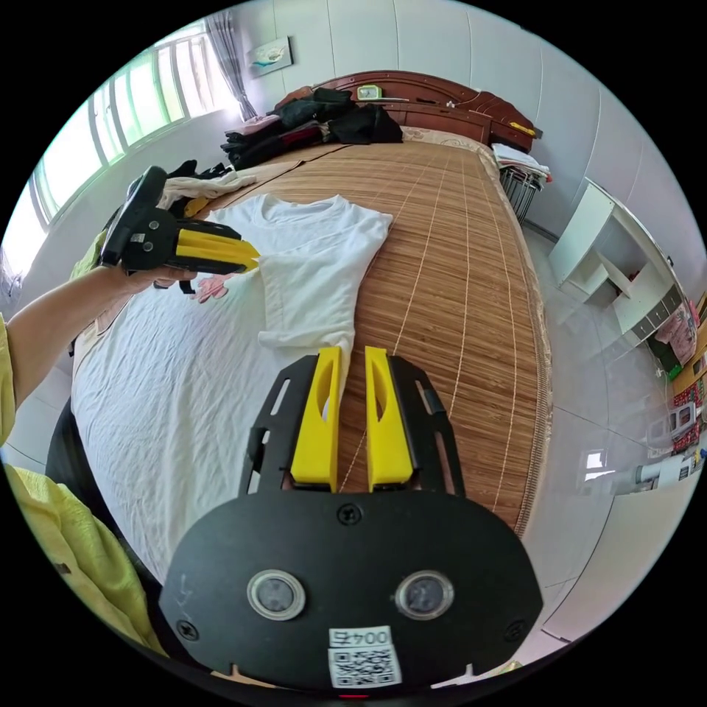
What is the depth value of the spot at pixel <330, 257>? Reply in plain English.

The z-distance from the camera to the spot at pixel <330, 257> is 27.4 cm.

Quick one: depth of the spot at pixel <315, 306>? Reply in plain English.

The range from the camera to the spot at pixel <315, 306> is 23.5 cm.

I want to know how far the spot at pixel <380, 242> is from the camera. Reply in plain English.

From where the picture was taken, the spot at pixel <380, 242> is about 27.1 cm away.

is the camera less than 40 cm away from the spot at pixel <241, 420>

Yes.

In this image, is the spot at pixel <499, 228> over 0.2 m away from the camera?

Yes.

